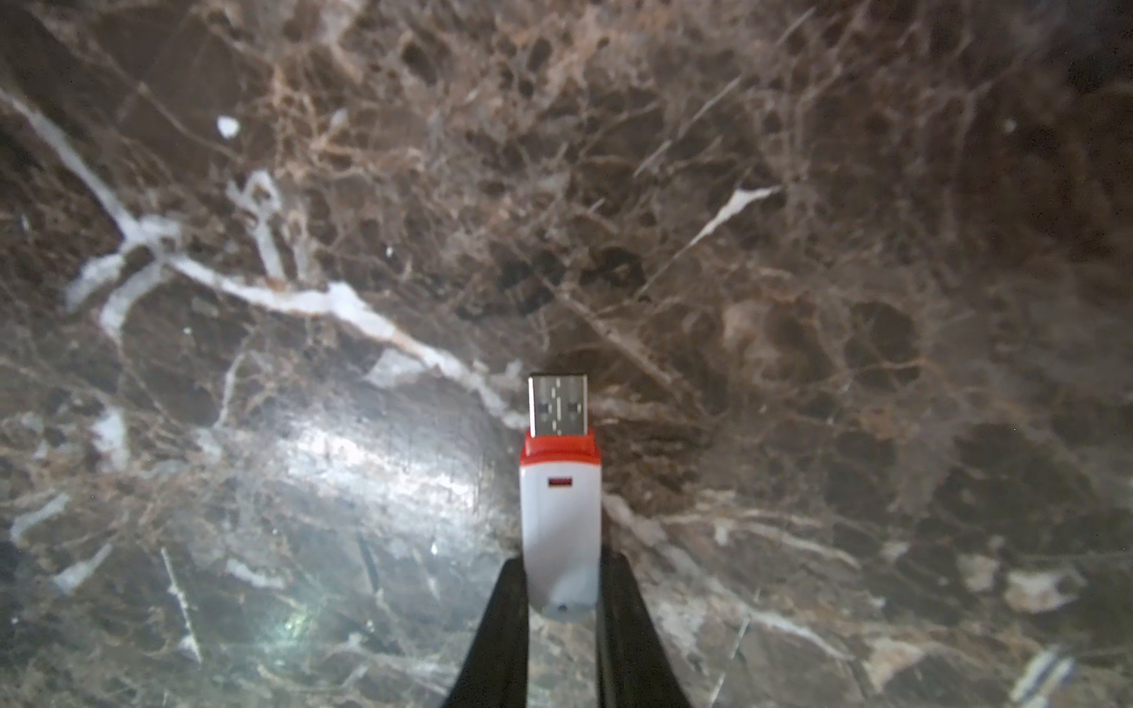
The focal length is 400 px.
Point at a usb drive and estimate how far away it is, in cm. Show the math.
Pixel: (560, 461)
Endpoints: (560, 374), (560, 619)
Apparent size = 619 - 374 = 245 px
Real size ≈ 5.3 cm
Distance = focal length × real size / apparent size = 400 × 5.3 / 245 = 8.7 cm
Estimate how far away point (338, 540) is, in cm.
10.0
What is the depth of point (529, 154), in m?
0.078
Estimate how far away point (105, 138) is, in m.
0.082
